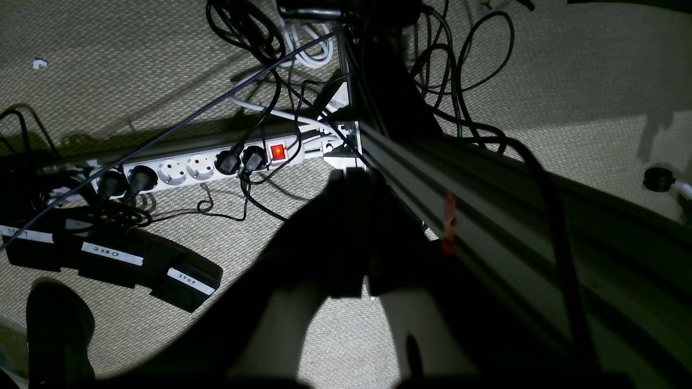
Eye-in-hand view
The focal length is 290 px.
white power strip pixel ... (199, 164)
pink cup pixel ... Can't see any pink cup.
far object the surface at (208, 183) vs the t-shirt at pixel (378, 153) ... Can't see any t-shirt.
